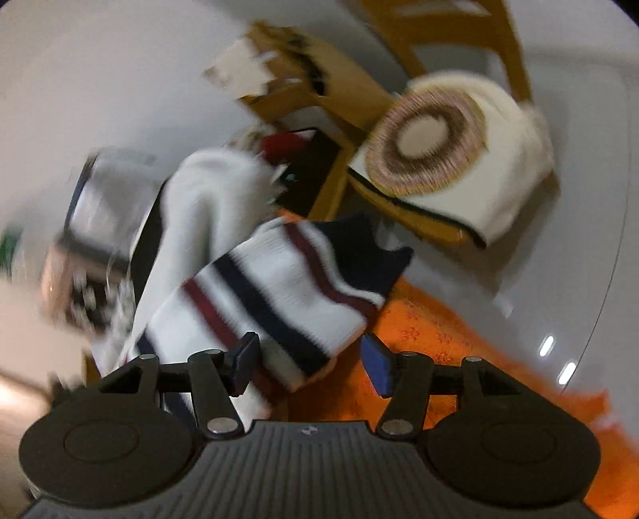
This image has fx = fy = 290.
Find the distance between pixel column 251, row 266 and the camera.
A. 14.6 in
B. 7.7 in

B. 7.7 in

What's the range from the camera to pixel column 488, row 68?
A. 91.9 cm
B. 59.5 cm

A. 91.9 cm

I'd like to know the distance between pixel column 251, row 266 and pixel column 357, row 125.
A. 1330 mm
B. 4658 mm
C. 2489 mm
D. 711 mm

D. 711 mm

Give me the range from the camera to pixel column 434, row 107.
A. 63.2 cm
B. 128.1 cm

A. 63.2 cm

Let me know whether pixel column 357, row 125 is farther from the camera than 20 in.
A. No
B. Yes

B. Yes

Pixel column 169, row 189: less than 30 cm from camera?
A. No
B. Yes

B. Yes

